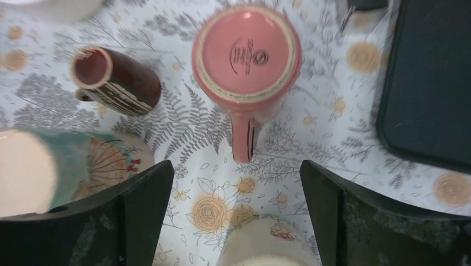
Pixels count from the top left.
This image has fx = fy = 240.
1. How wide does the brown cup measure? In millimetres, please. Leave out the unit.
56
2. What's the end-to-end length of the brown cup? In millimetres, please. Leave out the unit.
96
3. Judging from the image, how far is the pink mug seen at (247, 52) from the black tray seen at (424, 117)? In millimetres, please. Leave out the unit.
234
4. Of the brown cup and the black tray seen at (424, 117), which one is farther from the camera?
black tray
